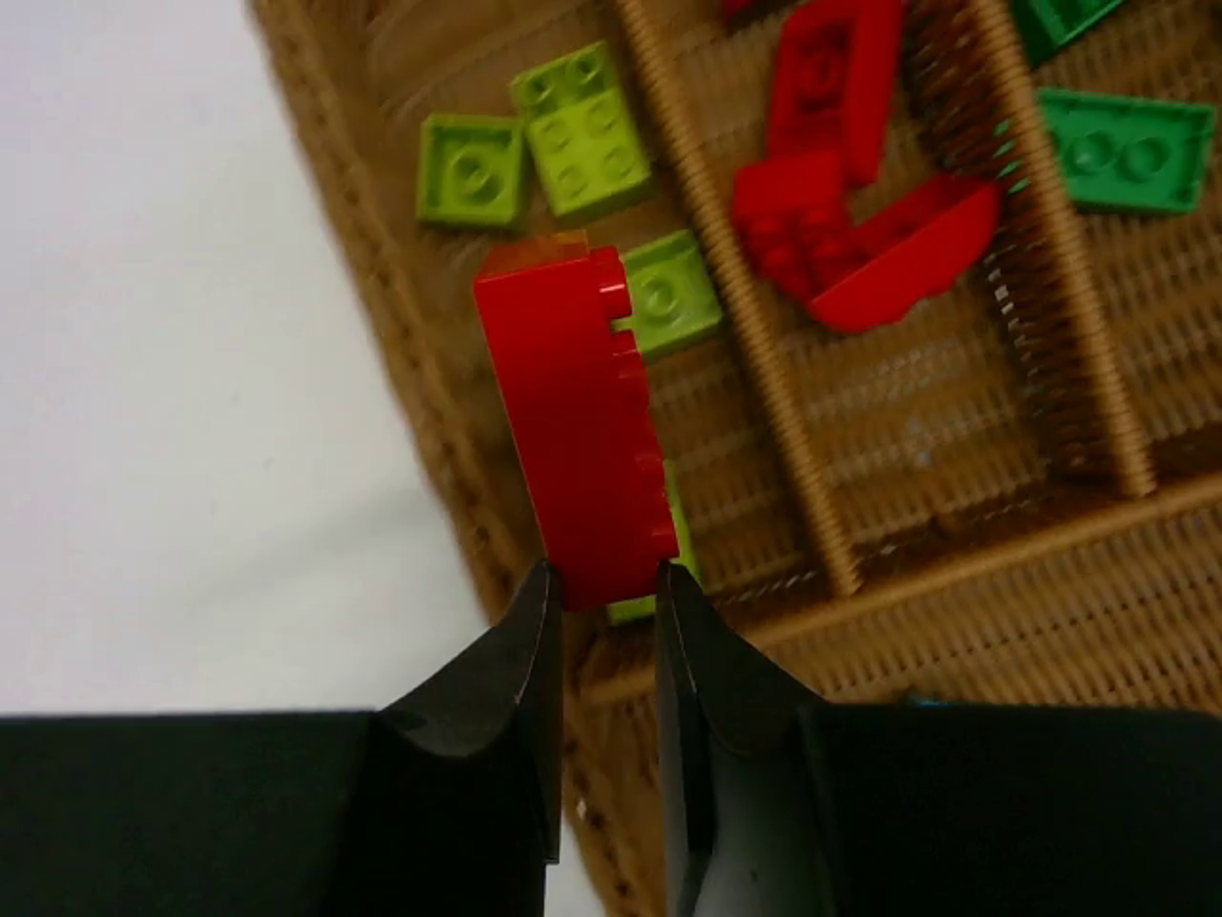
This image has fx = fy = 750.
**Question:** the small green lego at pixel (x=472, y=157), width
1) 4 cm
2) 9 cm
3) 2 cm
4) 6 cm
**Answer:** 1) 4 cm

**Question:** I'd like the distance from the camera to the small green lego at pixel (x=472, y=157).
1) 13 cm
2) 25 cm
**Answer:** 2) 25 cm

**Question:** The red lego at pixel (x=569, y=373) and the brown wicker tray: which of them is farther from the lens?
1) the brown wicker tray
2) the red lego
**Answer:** 1) the brown wicker tray

